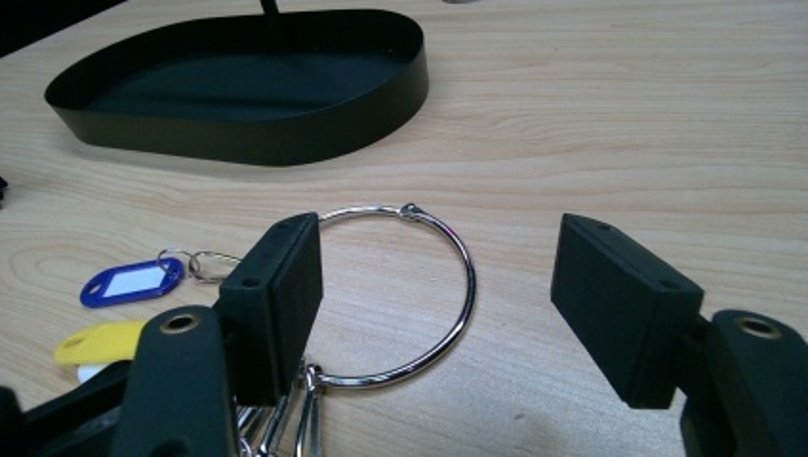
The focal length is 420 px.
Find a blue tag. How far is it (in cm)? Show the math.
Position in the image: (138, 280)
Edges: (81, 293), (184, 272)
Span in the image = √((184 − 81)² + (293 − 272)²) = 105 px
Physical span ≈ 4.8 cm
Depth = focal length × physical span / span in the image = 420 × 4.8 / 105 = 19.2 cm
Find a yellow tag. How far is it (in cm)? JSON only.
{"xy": [105, 343], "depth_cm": 15.5}
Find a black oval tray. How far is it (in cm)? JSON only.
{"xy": [267, 90], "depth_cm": 30.7}
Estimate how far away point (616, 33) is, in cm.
28.9
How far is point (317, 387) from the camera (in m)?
0.133
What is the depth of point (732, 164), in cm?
18.1
